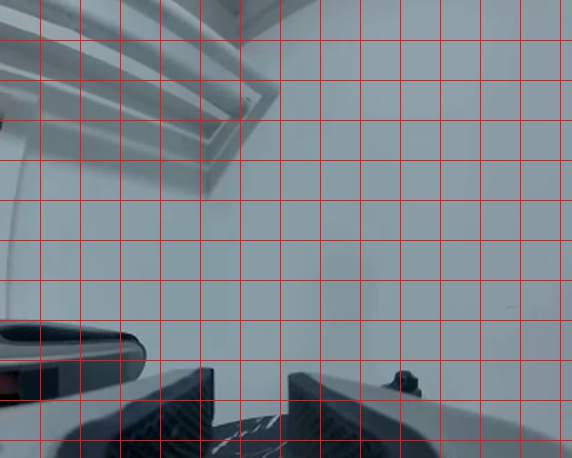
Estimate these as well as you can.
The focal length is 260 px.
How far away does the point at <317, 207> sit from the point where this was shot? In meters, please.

1.093

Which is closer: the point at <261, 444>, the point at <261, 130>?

point at <261, 444>

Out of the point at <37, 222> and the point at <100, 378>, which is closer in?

point at <100, 378>

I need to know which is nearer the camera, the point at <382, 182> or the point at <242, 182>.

point at <382, 182>

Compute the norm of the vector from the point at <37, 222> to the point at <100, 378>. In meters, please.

1.063

